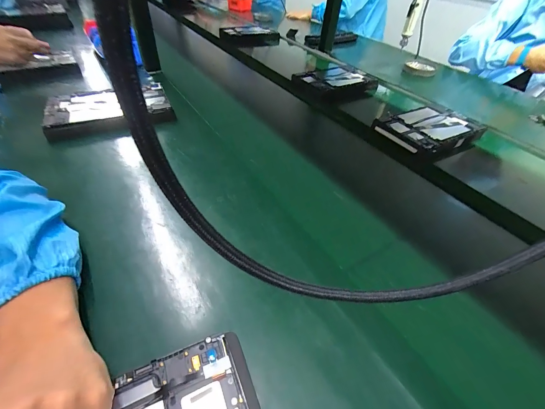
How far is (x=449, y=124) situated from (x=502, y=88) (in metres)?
0.531

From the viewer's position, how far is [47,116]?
513mm

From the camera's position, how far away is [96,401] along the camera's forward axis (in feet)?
0.562

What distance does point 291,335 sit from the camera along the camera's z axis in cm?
28.7

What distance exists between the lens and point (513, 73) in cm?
97.0

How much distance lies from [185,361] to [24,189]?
0.268 metres

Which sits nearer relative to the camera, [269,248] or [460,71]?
[269,248]

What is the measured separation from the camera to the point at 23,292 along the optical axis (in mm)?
228

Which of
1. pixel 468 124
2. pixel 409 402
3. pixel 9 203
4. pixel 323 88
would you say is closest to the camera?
pixel 409 402

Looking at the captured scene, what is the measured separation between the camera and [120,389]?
0.219 metres

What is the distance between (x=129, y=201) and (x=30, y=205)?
0.122 m

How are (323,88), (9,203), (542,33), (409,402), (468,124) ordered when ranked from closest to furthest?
(409,402)
(9,203)
(468,124)
(323,88)
(542,33)

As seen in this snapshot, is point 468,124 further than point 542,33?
No

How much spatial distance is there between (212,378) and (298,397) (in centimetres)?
9.0

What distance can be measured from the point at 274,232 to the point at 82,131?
1.435 feet

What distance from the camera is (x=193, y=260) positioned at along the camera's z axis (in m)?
0.342

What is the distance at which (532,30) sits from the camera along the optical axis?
87.7 centimetres

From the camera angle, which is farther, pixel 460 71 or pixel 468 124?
pixel 460 71

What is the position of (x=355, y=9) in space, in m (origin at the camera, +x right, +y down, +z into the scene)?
(0.429, -1.008, 1.348)

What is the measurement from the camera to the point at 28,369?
17.7 cm

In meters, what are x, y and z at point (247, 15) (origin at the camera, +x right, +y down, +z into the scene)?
(-0.147, -1.131, 1.561)

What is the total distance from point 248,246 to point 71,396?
0.231 m

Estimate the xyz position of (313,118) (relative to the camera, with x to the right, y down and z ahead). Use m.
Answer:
(0.153, -0.318, 0.967)
